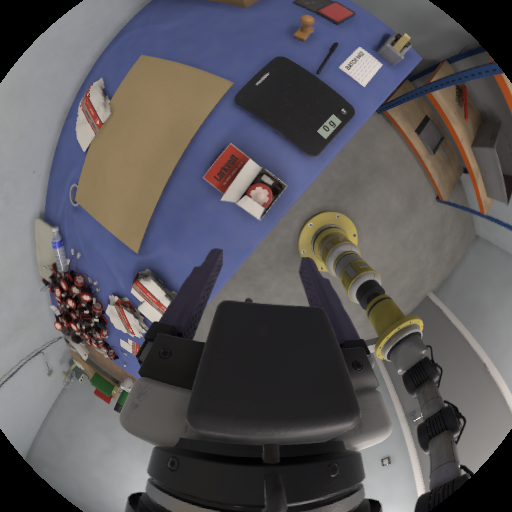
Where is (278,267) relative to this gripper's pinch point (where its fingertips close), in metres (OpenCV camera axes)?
(0.153, 0.076, 1.128)

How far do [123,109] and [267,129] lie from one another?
1.296ft

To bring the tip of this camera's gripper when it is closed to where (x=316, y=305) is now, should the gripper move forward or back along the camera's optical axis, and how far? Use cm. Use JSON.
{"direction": "back", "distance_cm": 5.8}

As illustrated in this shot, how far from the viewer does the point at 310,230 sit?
1127 millimetres

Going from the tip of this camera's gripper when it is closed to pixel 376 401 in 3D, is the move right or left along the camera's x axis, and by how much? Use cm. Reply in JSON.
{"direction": "right", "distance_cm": 3.2}

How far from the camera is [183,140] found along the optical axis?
13.24 inches

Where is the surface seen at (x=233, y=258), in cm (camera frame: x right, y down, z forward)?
(-5.5, 0.6, 45.6)

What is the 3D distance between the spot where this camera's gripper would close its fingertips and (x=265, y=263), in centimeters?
112.4

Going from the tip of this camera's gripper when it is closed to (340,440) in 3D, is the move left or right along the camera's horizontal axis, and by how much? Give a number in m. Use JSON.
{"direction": "right", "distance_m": 0.017}

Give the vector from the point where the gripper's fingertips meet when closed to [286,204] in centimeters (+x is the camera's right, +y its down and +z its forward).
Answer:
(6.2, -11.8, 22.6)

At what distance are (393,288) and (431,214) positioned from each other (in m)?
0.735

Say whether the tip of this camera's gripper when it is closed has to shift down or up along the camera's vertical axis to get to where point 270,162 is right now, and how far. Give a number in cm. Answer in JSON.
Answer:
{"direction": "up", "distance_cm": 20.3}

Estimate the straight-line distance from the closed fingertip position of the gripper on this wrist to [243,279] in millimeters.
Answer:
1201

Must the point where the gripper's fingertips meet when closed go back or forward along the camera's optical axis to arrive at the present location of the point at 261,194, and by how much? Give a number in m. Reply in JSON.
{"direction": "forward", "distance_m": 0.181}

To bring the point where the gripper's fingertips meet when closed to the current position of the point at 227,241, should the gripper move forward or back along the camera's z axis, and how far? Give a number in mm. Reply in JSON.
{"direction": "forward", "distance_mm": 270}

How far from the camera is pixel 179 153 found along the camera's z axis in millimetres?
348

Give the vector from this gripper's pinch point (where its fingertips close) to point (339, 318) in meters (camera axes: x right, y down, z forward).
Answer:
(0.040, 0.029, -0.079)

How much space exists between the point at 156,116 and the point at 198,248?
0.355 meters

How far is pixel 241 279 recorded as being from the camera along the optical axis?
135.5 cm

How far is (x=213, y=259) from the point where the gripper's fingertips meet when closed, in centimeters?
4.6
